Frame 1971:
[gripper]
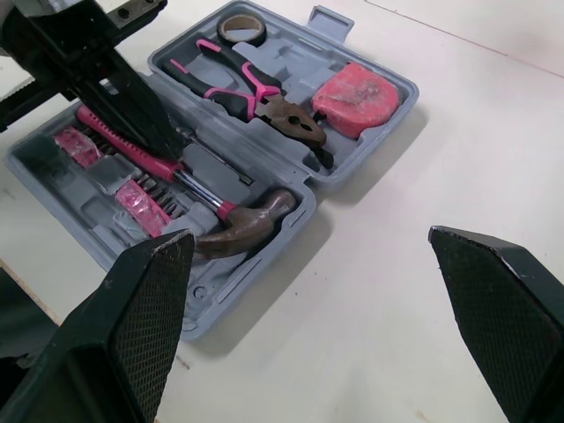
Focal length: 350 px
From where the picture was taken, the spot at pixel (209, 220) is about 21.7 cm away.
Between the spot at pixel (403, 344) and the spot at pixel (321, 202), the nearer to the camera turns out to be the spot at pixel (403, 344).
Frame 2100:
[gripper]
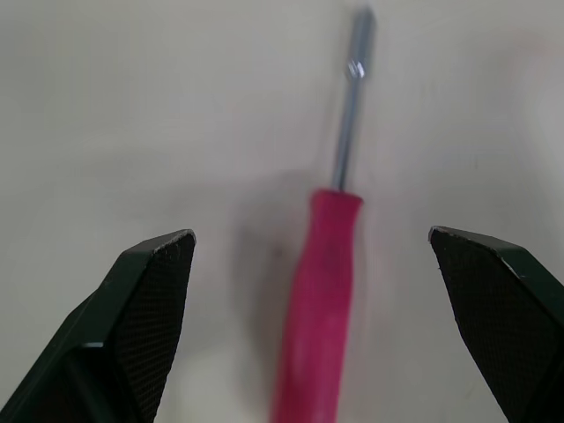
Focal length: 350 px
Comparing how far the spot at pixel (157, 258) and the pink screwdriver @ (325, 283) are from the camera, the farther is the pink screwdriver @ (325, 283).
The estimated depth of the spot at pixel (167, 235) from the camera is 9.3 cm.
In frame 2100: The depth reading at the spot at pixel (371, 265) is 13.1 cm.
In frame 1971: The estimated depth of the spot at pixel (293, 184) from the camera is 22.5 cm.
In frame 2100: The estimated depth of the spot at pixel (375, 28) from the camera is 15.8 cm.
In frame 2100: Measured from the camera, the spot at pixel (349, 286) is 12.2 cm away.
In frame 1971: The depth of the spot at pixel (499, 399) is 7.3 cm.
